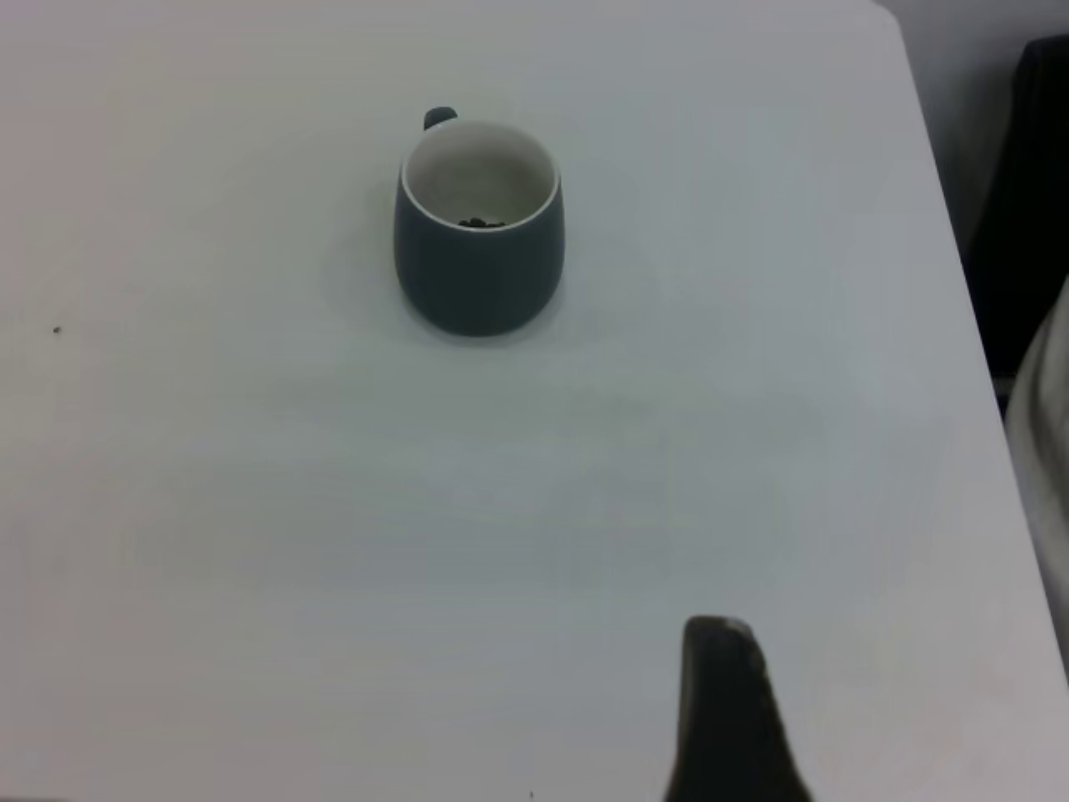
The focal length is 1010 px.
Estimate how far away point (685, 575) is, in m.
0.479
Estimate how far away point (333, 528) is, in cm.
48.8
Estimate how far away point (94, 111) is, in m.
0.615
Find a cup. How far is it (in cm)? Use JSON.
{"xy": [480, 204], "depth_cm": 57.4}
